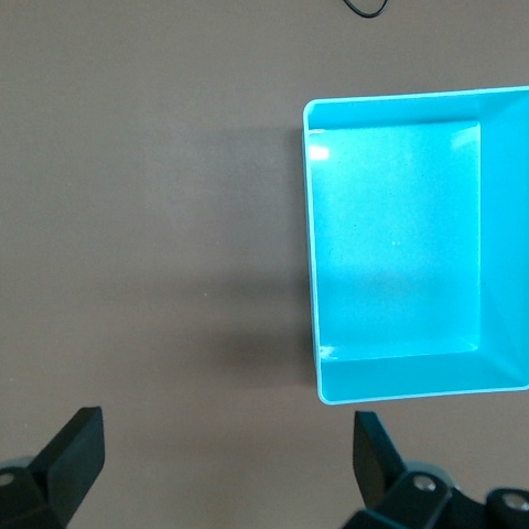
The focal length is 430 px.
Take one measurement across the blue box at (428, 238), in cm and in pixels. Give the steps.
True span ≈ 32.5 cm
Edges: (421, 95), (436, 394)
Span in the image = √((436 - 421)² + (394 - 95)²) = 299 px
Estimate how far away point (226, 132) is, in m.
0.52
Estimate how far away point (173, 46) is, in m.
0.51
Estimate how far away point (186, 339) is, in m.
0.56
